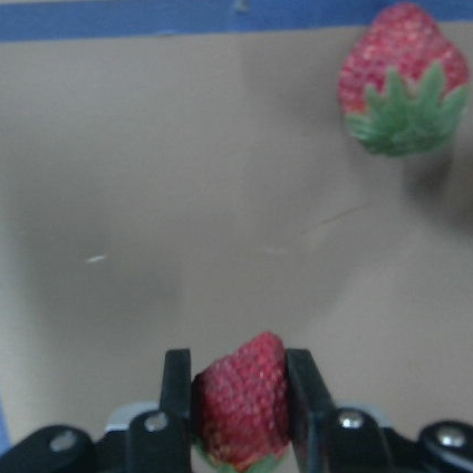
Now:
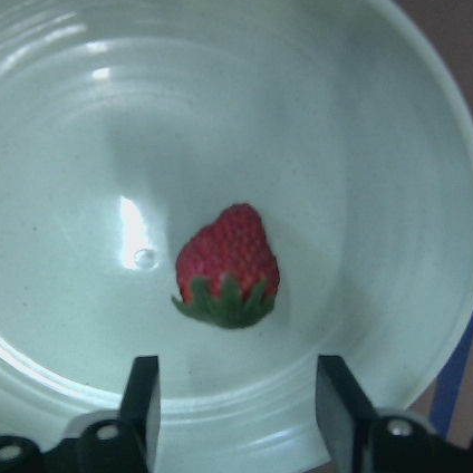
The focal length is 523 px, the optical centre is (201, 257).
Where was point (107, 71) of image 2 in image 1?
out of view
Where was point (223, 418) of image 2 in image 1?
out of view
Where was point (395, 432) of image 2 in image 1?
on the gripper
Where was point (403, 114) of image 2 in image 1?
out of view
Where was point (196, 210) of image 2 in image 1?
out of view
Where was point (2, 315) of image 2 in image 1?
out of view
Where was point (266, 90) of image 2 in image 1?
out of view
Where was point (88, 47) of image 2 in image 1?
out of view
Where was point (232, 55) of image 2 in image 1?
out of view
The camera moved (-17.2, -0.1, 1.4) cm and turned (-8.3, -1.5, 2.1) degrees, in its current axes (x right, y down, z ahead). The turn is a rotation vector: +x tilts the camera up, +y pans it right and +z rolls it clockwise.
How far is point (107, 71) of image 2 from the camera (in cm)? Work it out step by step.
Match in image 1: out of view, so can't triangulate
Depth ≈ 13.7 cm
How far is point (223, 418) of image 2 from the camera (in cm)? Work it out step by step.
Match in image 1: out of view, so can't triangulate
Depth ≈ 20.4 cm
